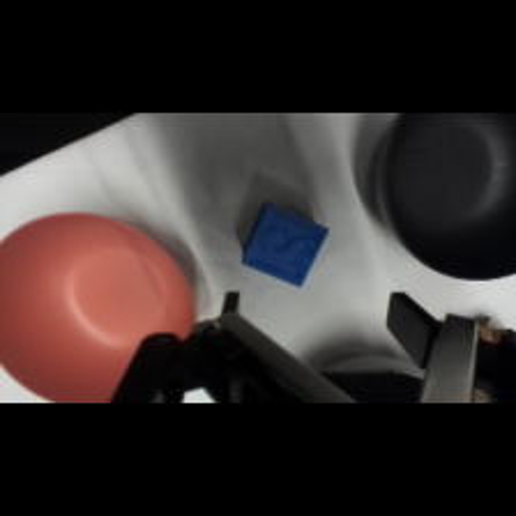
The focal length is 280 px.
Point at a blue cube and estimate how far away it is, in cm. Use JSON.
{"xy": [284, 245], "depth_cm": 22.7}
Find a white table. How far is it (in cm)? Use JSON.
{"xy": [335, 312], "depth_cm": 29.0}
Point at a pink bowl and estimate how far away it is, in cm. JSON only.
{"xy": [93, 300], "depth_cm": 27.7}
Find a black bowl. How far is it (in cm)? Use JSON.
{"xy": [450, 190], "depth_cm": 26.6}
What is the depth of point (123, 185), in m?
0.258
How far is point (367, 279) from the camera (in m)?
0.284
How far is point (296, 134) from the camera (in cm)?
25.3
